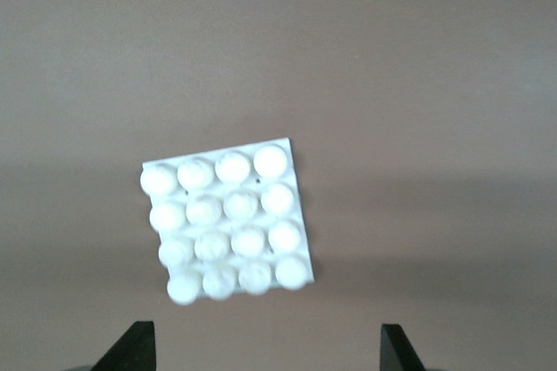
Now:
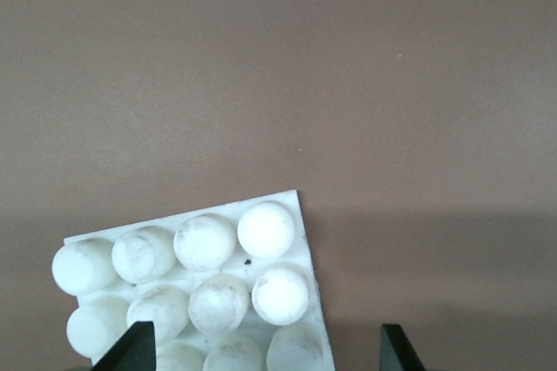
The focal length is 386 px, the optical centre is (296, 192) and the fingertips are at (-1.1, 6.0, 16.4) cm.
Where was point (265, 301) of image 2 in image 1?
[268, 201]
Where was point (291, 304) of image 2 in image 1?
[283, 203]
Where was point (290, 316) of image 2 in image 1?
[282, 211]
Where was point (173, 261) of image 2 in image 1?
[213, 179]
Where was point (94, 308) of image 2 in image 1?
[167, 204]
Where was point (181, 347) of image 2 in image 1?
[217, 231]
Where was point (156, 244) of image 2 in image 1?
[205, 168]
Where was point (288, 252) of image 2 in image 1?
[283, 175]
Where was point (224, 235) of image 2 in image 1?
[246, 164]
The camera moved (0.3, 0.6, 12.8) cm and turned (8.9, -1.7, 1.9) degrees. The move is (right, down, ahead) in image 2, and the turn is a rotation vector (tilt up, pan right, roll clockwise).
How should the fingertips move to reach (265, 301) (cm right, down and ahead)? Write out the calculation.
Same point in image 1: (268, 201)
Lens distortion: small
With the camera's turn undone = (268, 201) rotated by (-8.9, 1.7, -1.9) degrees = (280, 262)
Shift in y = 262 − 301 = -39 px
Pixels from centre = 262 − 192 = 70 px
Depth = (focal length × move down − pixels from centre × move ahead) ÷ shift = (386 × 0.6 − 70 × 12.8) ÷ (-39) = (231.6 − 896) ÷ (-39) = -664.4 ÷ (-39) = 17.0 cm
Right of the camera = (x − centre x) × depth ÷ focal length = (265 − 296) × 17.0 ÷ 386 = -1.4 cm
Down from the camera = (y − centre y) × depth ÷ focal length = (301 − 192) × 17.0 ÷ 386 = 4.8 cm
From the fingertips = (right, down, depth) − fingertips = (-1.4, 4.8, 17.0) − (-1.1, 6.0, 16.4) = (-0.3, -1.2, 0.6) cm
Between the fingers? maybe
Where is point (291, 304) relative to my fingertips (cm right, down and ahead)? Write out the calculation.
Same point in image 1: (283, 203)
Lens distortion: small
With the camera's turn undone = (283, 203) rotated by (-8.9, 1.7, -1.9) degrees = (296, 264)
Shift in y = 264 − 304 = -40 px
Pixels from centre = 264 − 192 = 72 px
Depth = (focal length × move down − pixels from centre × move ahead) ÷ shift = (386 × 0.6 − 72 × 12.8) ÷ (-40) = (231.6 − 921.6) ÷ (-40) = -690 ÷ (-40) = 17.2 cm
Right of the camera = (x − centre x) × depth ÷ focal length = (291 − 296) × 17.2 ÷ 386 = -0.2 cm
Down from the camera = (y − centre y) × depth ÷ focal length = (304 − 192) × 17.2 ÷ 386 = 5.0 cm
From the fingertips = (right, down, depth) − fingertips = (-0.2, 5.0, 17.2) − (-1.1, 6.0, 16.4) = (0.9, -1.0, 0.8) cm
Between the fingers? maybe
